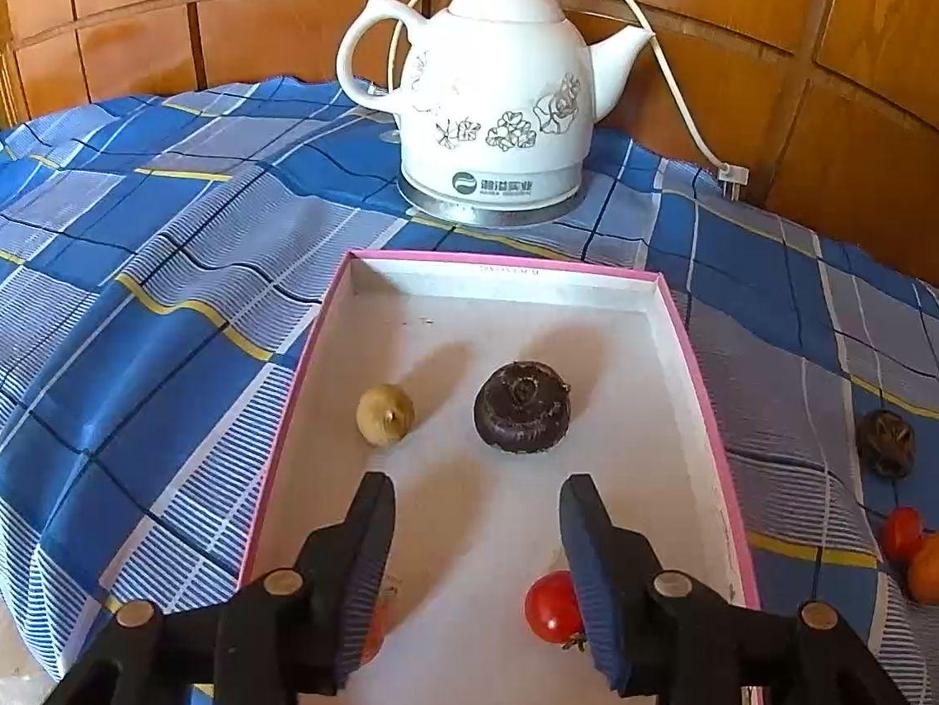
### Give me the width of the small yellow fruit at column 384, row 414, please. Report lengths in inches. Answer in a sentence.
A gripper closing on the small yellow fruit at column 384, row 414 needs an opening of about 1.1 in.

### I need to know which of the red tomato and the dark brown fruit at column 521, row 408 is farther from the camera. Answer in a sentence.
Measured from the camera, the farther of the red tomato and the dark brown fruit at column 521, row 408 is the dark brown fruit.

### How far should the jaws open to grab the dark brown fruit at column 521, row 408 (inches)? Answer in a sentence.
To grasp the dark brown fruit at column 521, row 408, the gripper must open about 1.7 in.

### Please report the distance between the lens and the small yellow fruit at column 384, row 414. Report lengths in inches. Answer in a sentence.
In camera coordinates, the small yellow fruit at column 384, row 414 has a depth of 8.6 in.

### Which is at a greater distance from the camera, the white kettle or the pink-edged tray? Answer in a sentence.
Of the pair the white kettle and the pink-edged tray, the one farther out is the white kettle.

